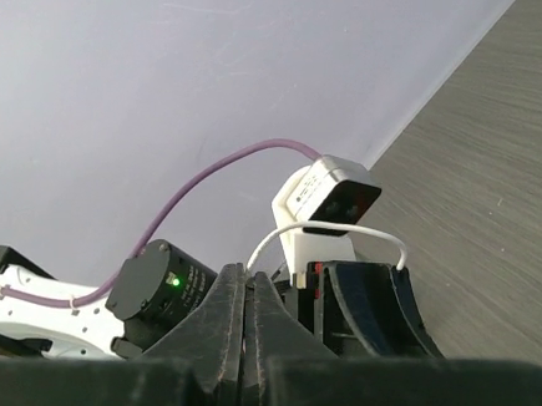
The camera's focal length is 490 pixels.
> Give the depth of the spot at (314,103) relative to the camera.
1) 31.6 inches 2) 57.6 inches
1)
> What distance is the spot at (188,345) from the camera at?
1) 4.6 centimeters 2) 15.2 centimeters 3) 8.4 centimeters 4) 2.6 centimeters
3)
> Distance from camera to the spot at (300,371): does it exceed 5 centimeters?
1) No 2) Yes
1)
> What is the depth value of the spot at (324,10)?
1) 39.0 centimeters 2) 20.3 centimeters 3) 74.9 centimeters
3)
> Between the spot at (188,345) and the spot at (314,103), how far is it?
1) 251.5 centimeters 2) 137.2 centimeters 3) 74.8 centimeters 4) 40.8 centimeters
3)
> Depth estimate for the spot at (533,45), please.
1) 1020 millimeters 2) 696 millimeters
2)
